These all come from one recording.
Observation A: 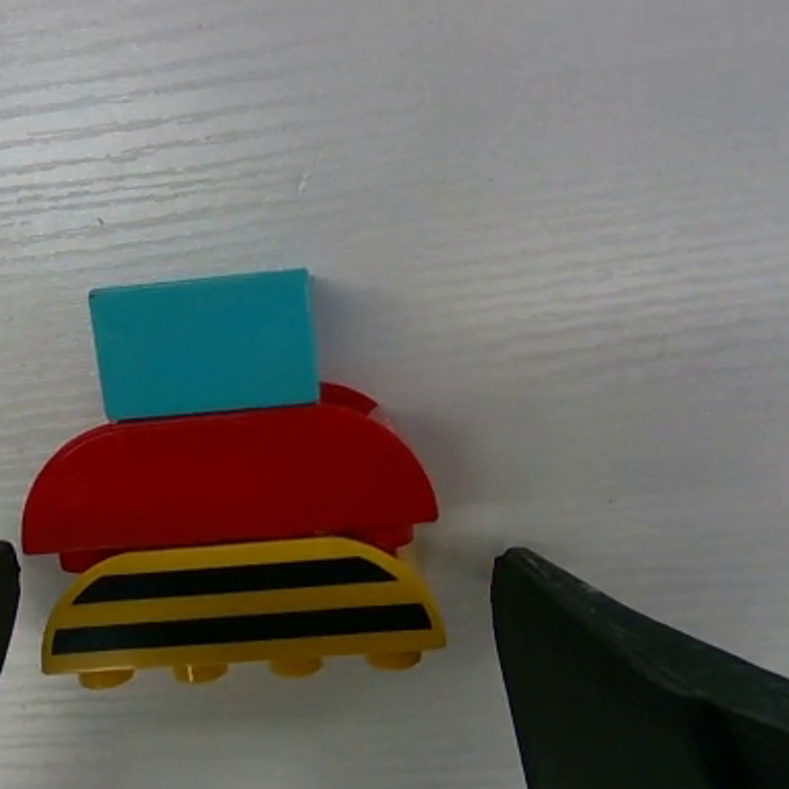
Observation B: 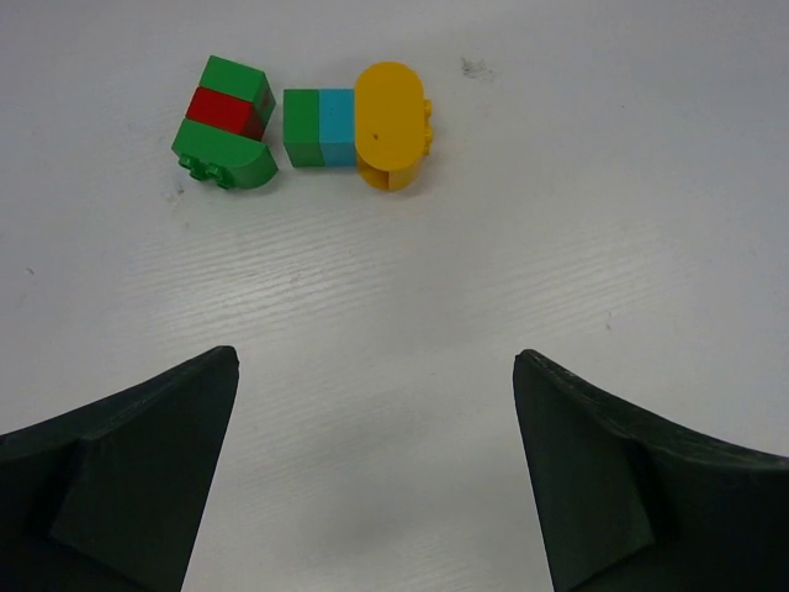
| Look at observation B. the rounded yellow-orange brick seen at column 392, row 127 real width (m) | 0.040 |
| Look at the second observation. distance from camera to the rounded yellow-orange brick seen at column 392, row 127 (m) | 0.256 |
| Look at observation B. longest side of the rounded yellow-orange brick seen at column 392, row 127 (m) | 0.068 |
